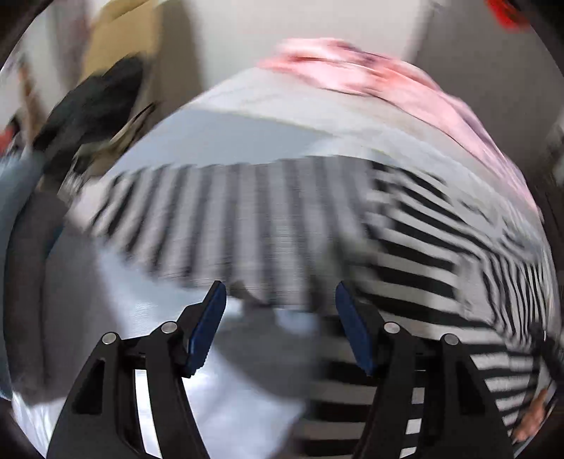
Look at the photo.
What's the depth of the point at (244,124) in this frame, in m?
0.279 metres
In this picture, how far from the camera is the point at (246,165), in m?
0.230 metres
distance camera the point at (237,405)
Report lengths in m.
0.108 metres
